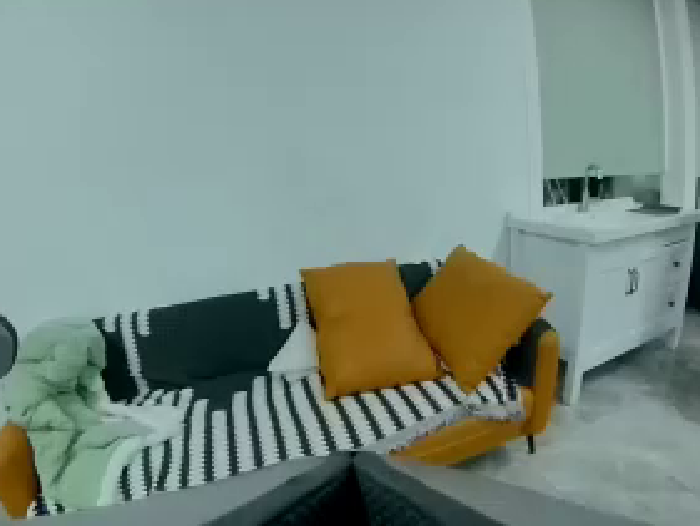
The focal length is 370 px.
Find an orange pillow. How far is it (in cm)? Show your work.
Pixel: (372, 345)
Edges: (316, 335), (411, 316)
Size in the image = √((411 − 316)² + (335 − 316)²) = 97 px
Real size ≈ 34.2 cm
Distance from the camera = focal length × real size / size in the image = 370 × 34.2 / 97 = 130.5 cm
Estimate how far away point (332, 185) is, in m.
1.474
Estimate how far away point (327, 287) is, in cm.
136.5
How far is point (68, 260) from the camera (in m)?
1.228
